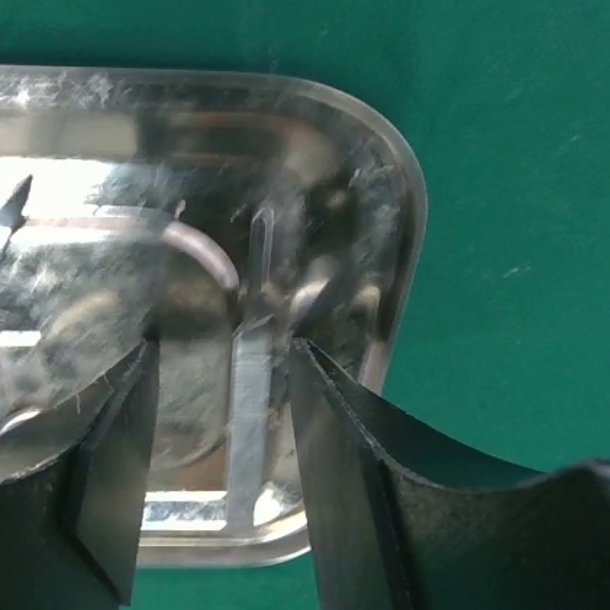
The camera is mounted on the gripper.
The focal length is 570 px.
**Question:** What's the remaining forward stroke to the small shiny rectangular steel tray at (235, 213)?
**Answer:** 1.2 cm

